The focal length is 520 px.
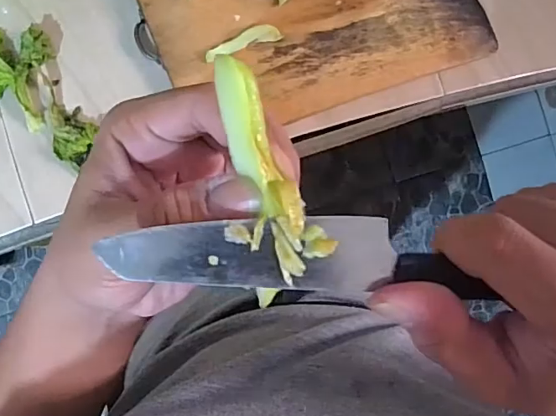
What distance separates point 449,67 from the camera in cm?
56.9

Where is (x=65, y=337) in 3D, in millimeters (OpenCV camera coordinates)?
(-101, 61, 226)

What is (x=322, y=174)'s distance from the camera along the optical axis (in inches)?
55.71

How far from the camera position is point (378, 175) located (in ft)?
4.803

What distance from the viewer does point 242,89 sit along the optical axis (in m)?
0.148

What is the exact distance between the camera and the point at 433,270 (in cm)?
15.8

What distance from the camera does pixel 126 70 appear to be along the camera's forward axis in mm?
538

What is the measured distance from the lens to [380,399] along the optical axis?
24.8 centimetres

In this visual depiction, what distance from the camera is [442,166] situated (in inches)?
57.81

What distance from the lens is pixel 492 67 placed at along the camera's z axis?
0.581 m
